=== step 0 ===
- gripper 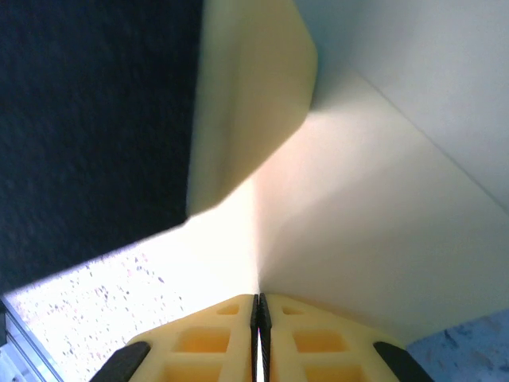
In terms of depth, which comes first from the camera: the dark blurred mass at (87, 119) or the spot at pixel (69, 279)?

dark blurred mass at (87, 119)

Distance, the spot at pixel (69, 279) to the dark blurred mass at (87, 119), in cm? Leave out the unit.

16.2

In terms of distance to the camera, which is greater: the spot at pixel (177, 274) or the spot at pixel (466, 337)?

spot at pixel (177, 274)

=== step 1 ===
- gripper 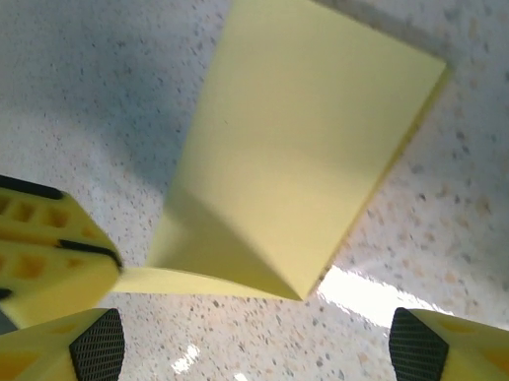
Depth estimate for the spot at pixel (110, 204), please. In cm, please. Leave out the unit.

26.7

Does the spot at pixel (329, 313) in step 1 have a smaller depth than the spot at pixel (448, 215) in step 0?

no

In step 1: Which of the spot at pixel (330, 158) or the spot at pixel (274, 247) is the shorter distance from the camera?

spot at pixel (330, 158)

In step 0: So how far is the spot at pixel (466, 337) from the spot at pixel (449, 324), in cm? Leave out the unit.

0.4

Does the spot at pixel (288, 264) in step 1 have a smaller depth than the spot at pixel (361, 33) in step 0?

no

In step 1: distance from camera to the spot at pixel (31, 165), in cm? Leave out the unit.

39.3

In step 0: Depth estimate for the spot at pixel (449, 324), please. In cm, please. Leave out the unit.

6.7

